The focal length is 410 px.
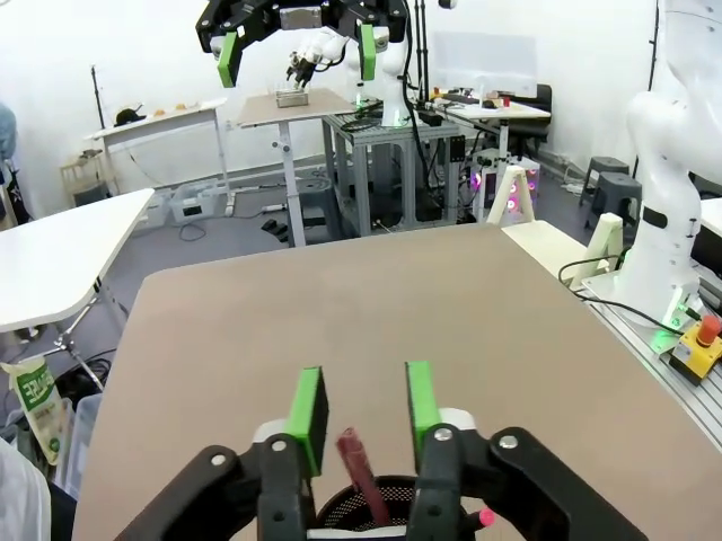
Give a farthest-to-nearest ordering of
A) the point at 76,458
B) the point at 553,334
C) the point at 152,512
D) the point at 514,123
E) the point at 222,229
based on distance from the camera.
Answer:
1. the point at 222,229
2. the point at 514,123
3. the point at 76,458
4. the point at 553,334
5. the point at 152,512

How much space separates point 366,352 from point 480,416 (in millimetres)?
144

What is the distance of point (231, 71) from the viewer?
9.46 inches

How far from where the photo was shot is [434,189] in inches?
98.39

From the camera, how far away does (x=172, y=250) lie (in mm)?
2710

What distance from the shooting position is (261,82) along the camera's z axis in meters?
3.261

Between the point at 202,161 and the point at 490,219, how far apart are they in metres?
3.033

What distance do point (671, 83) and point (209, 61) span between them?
359.7 centimetres

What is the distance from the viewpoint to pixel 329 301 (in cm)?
52.6

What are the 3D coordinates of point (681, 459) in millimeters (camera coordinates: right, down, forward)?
(299, 171, 273)

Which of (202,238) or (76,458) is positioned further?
(202,238)

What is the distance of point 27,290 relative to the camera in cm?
58.7

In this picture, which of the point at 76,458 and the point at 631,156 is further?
the point at 631,156

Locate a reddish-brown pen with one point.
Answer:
(358, 467)

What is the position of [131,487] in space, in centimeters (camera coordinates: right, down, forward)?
(-20.9, 18.8, 29.2)

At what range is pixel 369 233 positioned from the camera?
229.5 cm

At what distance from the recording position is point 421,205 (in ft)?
8.114

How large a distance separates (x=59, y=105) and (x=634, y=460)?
171.87 inches
